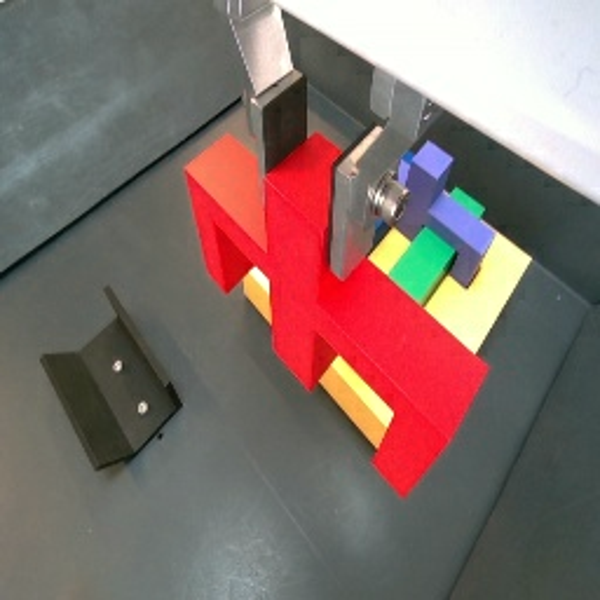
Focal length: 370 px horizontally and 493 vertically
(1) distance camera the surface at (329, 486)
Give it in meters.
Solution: 0.357m
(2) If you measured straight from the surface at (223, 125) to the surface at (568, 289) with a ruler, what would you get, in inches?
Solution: 20.3in
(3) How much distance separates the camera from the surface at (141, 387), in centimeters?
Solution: 39.5cm
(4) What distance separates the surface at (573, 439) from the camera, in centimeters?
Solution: 32.8cm
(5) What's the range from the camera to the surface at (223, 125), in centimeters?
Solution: 58.5cm
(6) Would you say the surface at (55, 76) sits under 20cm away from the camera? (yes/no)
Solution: no
